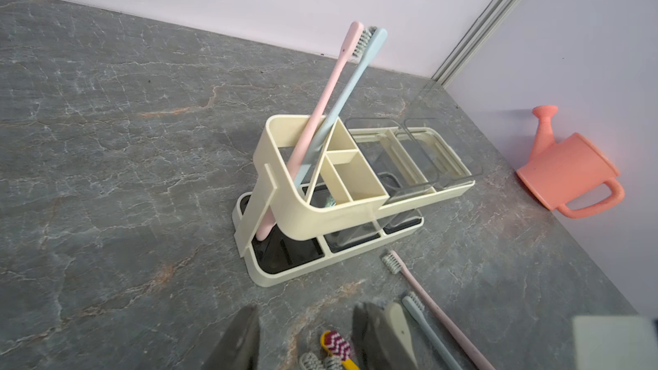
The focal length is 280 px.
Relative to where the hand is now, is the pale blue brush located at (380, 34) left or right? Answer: right
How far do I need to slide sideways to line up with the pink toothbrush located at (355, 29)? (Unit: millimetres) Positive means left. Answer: -37
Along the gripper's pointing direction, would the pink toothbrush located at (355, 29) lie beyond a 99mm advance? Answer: Yes.
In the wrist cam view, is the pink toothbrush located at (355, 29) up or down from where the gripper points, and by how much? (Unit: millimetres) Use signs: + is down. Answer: -79
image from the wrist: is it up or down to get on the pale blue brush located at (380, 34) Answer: up
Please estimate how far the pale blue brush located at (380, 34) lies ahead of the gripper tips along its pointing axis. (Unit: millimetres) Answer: 160
